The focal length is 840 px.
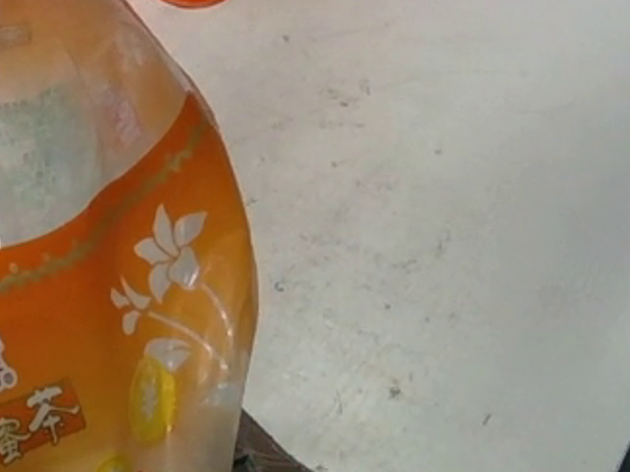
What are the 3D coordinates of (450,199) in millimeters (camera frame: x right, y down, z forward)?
(71, -19, 502)

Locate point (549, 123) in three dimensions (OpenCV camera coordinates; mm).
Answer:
(133, -65, 549)

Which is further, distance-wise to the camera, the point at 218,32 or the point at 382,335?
the point at 218,32

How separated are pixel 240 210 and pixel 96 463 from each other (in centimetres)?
3.9

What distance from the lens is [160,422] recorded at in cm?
9.8

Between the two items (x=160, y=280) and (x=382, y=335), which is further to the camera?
(x=382, y=335)

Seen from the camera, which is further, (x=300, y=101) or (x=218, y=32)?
(x=218, y=32)

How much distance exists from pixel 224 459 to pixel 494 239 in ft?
1.289

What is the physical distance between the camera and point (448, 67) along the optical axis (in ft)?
1.894

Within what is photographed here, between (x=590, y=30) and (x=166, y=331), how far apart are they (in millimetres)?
563

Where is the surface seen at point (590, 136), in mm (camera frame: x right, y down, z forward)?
(154, -56, 543)

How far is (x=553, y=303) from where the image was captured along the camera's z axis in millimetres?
460

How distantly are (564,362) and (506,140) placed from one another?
15.4 cm

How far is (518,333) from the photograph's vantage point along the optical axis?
0.445 meters

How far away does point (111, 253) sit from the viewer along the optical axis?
9.3 cm

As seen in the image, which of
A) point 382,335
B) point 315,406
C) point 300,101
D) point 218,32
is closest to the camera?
point 315,406

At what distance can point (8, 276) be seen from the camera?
83 millimetres

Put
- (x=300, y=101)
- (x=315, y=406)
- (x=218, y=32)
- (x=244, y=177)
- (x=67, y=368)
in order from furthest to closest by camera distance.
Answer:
(x=218, y=32), (x=300, y=101), (x=244, y=177), (x=315, y=406), (x=67, y=368)

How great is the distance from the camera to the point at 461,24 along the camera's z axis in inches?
23.95

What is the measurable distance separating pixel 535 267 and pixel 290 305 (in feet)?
0.425

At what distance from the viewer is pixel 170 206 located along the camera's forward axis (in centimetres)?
10.2

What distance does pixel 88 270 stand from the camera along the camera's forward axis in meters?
0.089

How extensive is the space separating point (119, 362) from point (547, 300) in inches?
15.44
